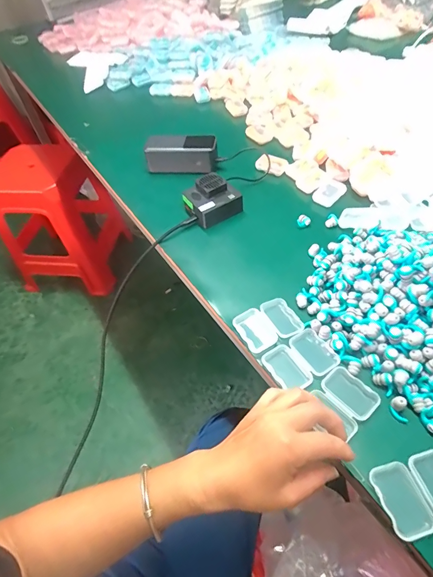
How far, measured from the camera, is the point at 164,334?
1302mm

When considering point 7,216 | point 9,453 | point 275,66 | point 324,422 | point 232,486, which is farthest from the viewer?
point 7,216

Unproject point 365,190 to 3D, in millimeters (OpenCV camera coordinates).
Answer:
(245, -161, 566)

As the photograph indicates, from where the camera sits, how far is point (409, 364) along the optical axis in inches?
14.34

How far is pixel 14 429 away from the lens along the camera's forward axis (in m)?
1.176

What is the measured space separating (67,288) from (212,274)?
122.5 centimetres

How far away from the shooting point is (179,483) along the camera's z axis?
0.293m

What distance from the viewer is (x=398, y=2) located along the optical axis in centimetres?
103.8

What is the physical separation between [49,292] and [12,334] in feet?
0.750

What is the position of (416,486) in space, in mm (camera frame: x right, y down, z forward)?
(180, 178, 309)

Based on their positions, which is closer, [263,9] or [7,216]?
[263,9]

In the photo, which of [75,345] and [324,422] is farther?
[75,345]

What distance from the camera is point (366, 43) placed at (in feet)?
3.229

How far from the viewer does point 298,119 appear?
2.354 ft

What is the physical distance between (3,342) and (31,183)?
2.148ft

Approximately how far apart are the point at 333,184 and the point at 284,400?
1.328ft

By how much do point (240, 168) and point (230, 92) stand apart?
272 mm

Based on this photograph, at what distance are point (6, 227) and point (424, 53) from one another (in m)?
1.468

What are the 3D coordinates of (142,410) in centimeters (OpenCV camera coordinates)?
(-25.2, 41.4, 116.9)

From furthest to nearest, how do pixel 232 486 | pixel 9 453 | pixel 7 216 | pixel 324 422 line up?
1. pixel 7 216
2. pixel 9 453
3. pixel 324 422
4. pixel 232 486

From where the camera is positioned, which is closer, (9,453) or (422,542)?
(422,542)

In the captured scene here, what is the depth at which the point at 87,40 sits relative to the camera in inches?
42.79

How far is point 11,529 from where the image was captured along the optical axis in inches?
11.64
